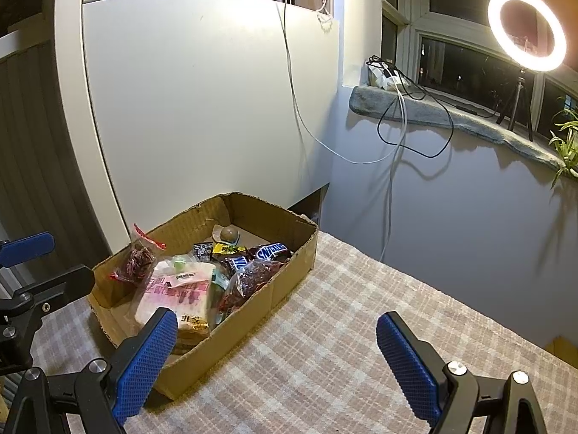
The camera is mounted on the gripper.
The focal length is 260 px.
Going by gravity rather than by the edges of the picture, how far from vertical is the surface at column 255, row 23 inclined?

1°

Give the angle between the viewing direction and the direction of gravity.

56°

